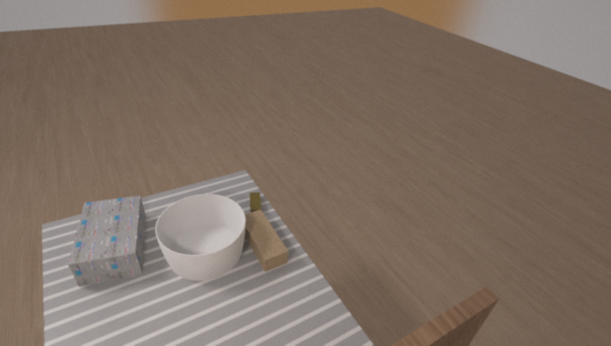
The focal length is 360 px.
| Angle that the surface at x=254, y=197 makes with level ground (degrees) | 0 |
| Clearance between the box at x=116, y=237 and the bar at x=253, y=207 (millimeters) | 276 |
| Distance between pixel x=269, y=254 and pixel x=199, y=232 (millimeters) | 219 |
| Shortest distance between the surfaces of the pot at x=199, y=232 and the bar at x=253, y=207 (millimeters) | 73 |
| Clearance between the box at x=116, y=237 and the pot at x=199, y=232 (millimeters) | 45 |
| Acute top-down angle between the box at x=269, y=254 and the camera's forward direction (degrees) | 32 |
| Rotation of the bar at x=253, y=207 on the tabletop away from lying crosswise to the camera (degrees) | 81 |
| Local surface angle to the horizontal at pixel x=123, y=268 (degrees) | 90 |
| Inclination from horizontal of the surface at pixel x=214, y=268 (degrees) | 82 |
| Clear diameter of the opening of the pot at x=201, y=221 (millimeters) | 198 |
